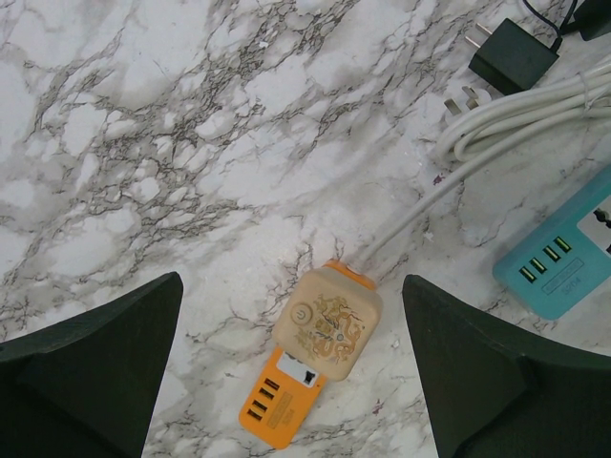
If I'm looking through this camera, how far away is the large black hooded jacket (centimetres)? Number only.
Not in view

